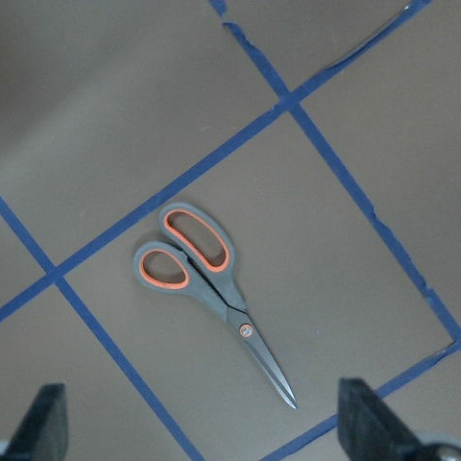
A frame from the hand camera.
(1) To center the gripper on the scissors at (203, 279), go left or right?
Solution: Right, no doubt.
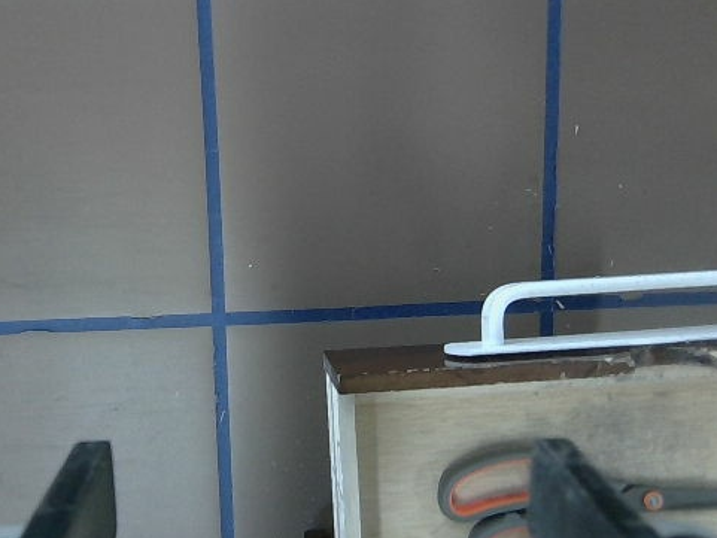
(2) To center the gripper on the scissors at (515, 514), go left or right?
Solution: Right, no doubt.
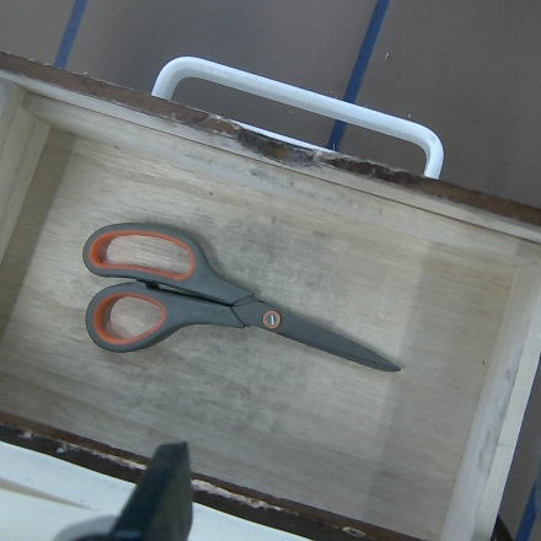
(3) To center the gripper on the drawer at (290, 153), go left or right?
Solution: Left, no doubt.
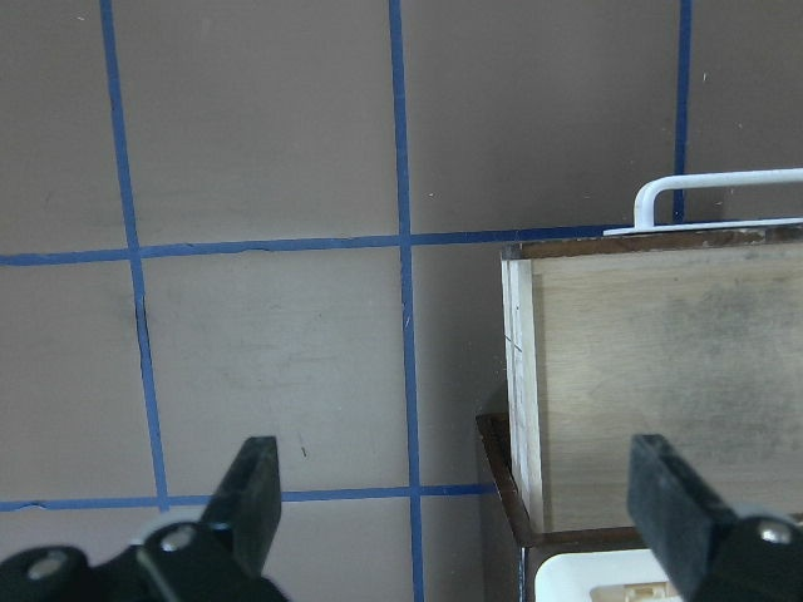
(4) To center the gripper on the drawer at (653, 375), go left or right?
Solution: Right, no doubt.
